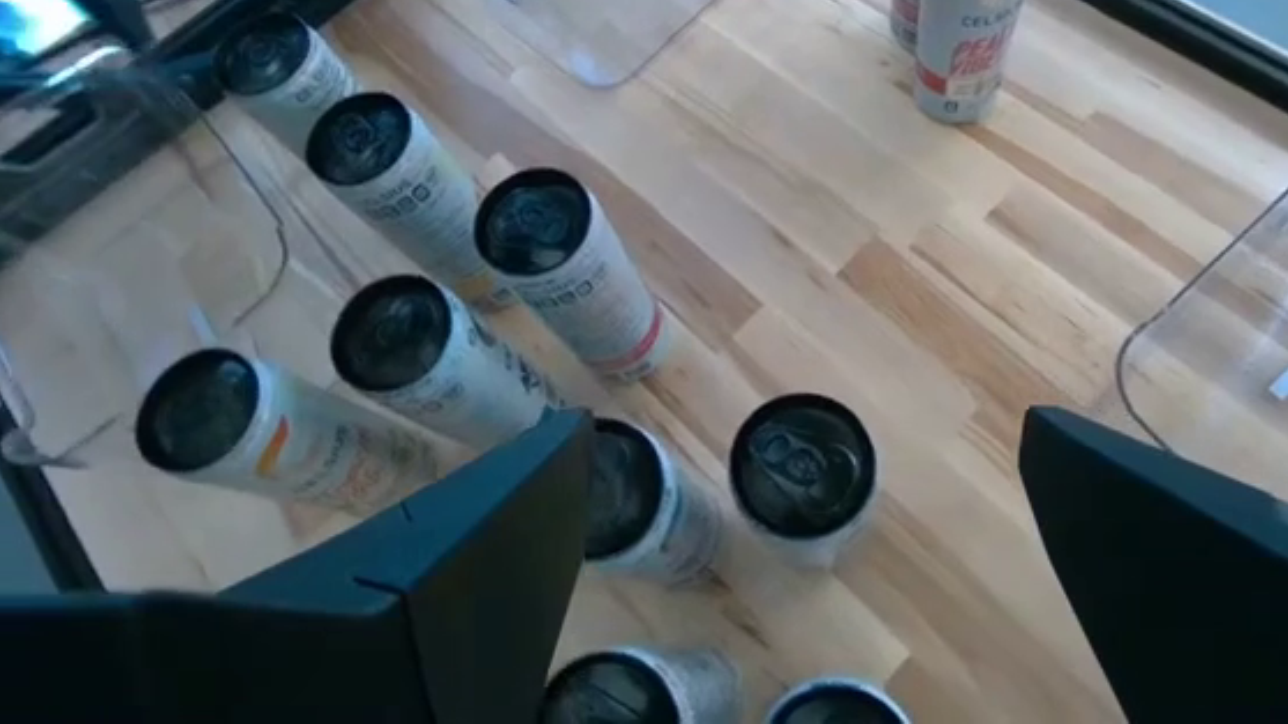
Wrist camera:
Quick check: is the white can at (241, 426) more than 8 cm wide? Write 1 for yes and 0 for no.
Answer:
0
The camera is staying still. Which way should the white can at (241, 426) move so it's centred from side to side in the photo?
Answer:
right
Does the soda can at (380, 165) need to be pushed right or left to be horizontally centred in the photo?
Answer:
right
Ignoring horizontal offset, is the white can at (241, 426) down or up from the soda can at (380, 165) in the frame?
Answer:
down
